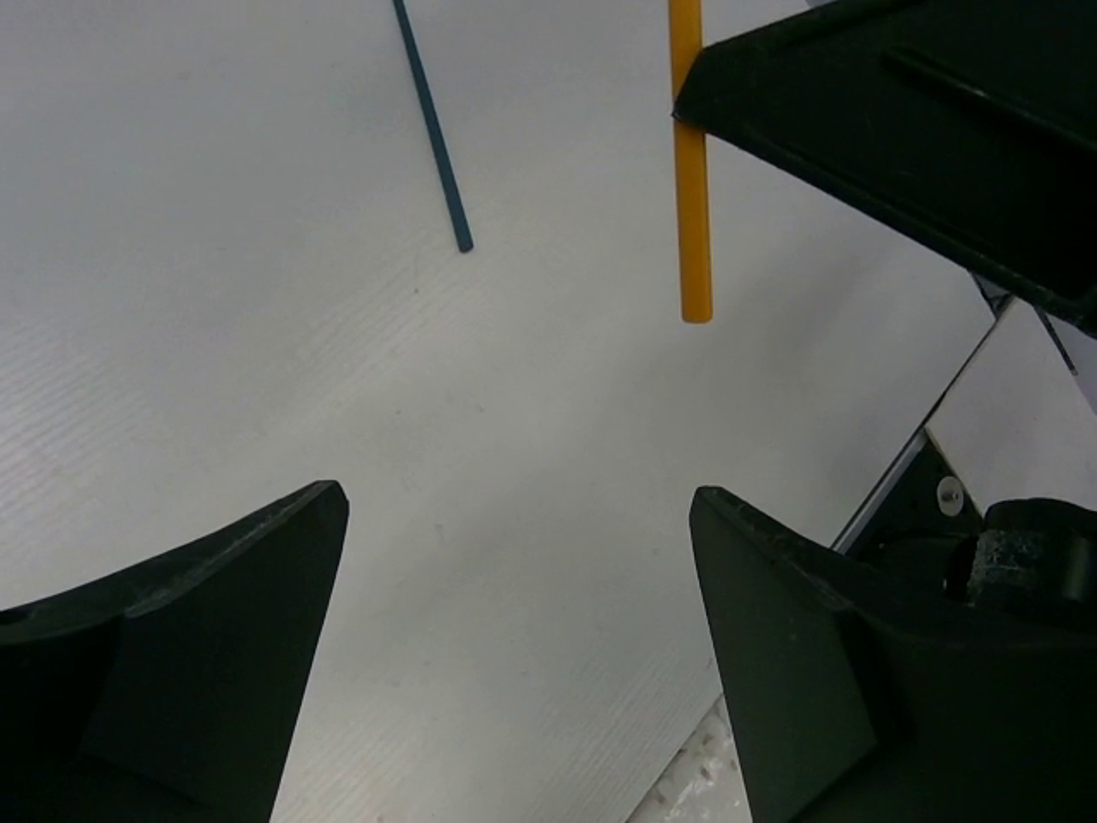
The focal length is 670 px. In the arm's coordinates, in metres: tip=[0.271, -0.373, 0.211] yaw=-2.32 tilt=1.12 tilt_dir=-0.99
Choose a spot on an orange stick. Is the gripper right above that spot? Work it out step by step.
Orange stick: pixel (691, 162)
Spot straight below the gripper: (353, 521)
Offset right in the picture ≈ 0.016 m
Offset up in the picture ≈ 0.062 m
Picture right, in the arm's axes = (cos(yaw), sin(yaw)) = (cos(-2.32), sin(-2.32)) = (-0.681, -0.732)
Picture up, in the arm's axes = (-sin(yaw), cos(yaw)) = (0.732, -0.681)
Move = offset right × picture right + offset up × picture up = 0.016 × (-0.681, -0.732) + 0.062 × (0.732, -0.681) = (0.034, -0.054) m
Goal = tip + move = (0.271, -0.373) + (0.034, -0.054) = (0.305, -0.427) m
Distance to move = √(0.034² + (-0.054)²) = 0.064 m
Lined up (within 0.02 m)? 0.064 ≥ 0.02, so no
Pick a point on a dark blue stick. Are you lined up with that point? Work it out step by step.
Dark blue stick: pixel (443, 163)
Spot straight below the gripper: (353, 521)
Offset right in the picture ≈ 0.033 m
Offset up in the picture ≈ 0.185 m
Picture right, in the arm's axes = (cos(yaw), sin(yaw)) = (cos(-2.32), sin(-2.32)) = (-0.681, -0.732)
Picture up, in the arm's axes = (-sin(yaw), cos(yaw)) = (0.732, -0.681)
Move = offset right × picture right + offset up × picture up = 0.033 × (-0.681, -0.732) + 0.185 × (0.732, -0.681) = (0.113, -0.150) m
Goal = tip + move = (0.271, -0.373) + (0.113, -0.150) = (0.384, -0.523) m
Distance to move = √(0.113² + (-0.150)²) = 0.188 m
Lined up (within 0.02 m)? 0.188 ≥ 0.02, so no
